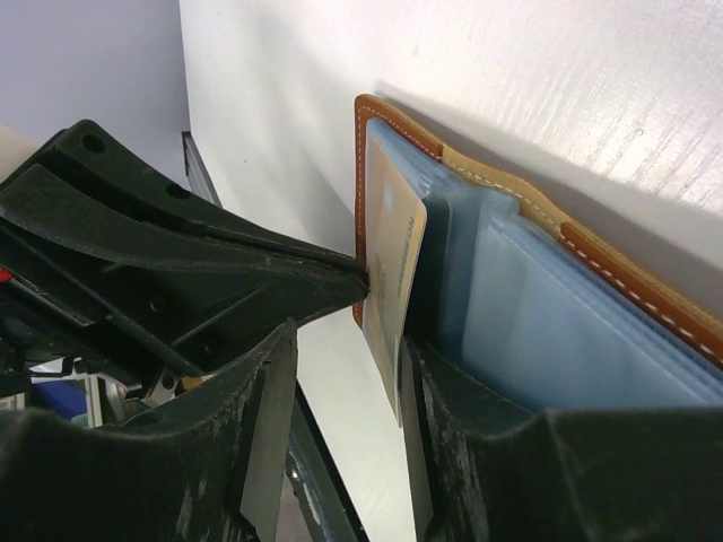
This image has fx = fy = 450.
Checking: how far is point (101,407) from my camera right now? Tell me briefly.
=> Depth: 211.7 cm.
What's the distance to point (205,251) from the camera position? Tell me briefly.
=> 15.6 cm or so.
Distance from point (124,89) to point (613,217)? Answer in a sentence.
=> My estimate is 61.6 cm.
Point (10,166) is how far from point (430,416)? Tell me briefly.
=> 16.3 cm
